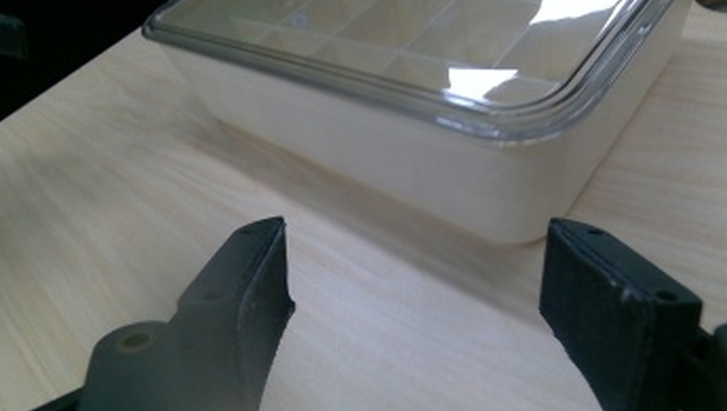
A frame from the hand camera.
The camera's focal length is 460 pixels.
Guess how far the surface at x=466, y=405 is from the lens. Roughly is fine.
approximately 17 centimeters
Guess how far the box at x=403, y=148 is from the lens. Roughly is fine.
approximately 20 centimeters
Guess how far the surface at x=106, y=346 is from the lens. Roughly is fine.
approximately 6 centimeters
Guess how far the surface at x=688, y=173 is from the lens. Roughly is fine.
approximately 21 centimeters
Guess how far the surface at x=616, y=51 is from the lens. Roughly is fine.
approximately 16 centimeters
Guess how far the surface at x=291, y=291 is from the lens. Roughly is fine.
approximately 23 centimeters
